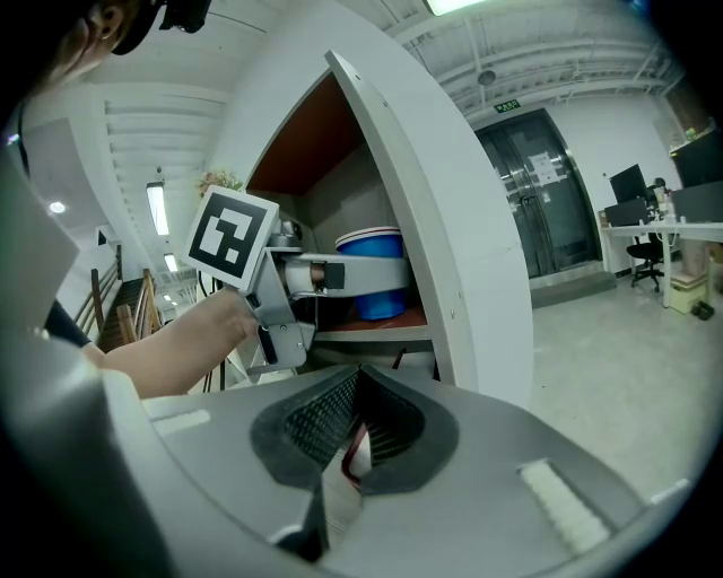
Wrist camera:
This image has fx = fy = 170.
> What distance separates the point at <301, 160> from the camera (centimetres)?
Approximately 24.9 centimetres
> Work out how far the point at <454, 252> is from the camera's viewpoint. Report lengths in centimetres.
Approximately 20.7 centimetres
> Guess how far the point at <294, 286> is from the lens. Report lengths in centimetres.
Approximately 13.2 centimetres
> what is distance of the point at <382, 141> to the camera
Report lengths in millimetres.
Approximately 104 millimetres
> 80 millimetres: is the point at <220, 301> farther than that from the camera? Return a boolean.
True
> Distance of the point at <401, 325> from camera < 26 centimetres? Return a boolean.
True
